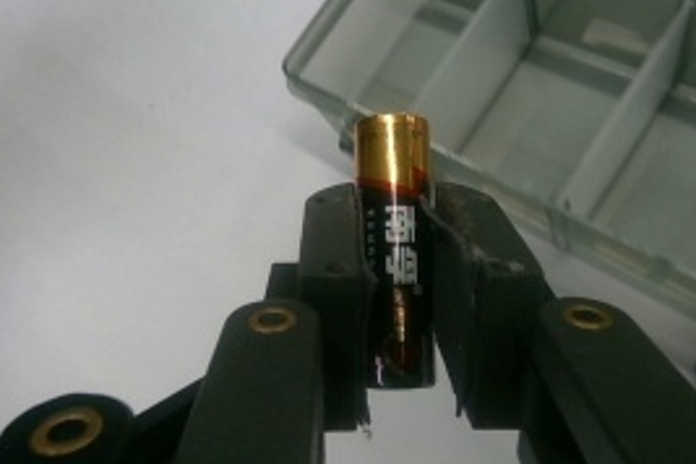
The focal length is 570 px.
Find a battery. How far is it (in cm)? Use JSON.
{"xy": [389, 134], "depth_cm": 9.1}
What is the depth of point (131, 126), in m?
0.255
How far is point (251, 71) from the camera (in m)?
0.240
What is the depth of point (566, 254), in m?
0.170
